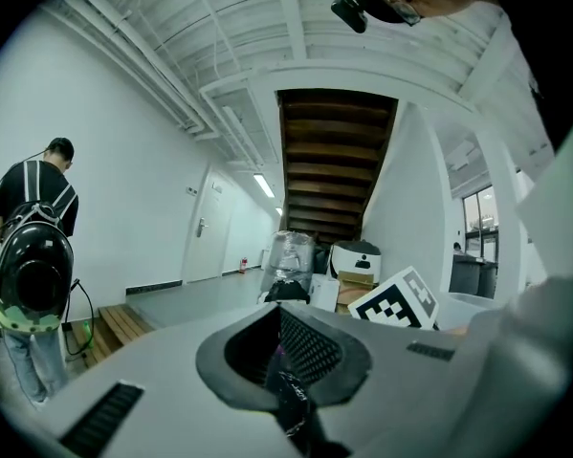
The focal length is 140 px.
Is point (152, 215) located more distant from the camera compared to point (174, 173)? Answer yes or no.
=> No.
Is point (408, 180) located more distant from the camera compared to point (341, 134)? Answer yes or no.
=> No.
Is point (319, 268) located more distant from the camera compared to point (165, 180)? Answer yes or no.
=> Yes.
How far do you reckon point (165, 180) is from point (289, 279)? Use a full sentence.
=> The distance from point (165, 180) to point (289, 279) is 6.4 ft.
is point (289, 279) closer than 7 ft to the camera
Answer yes or no.
=> Yes.
How far does point (152, 215) sit from point (408, 180)? Use a full sentence.
=> The segment joining point (408, 180) and point (152, 215) has a length of 9.3 ft.
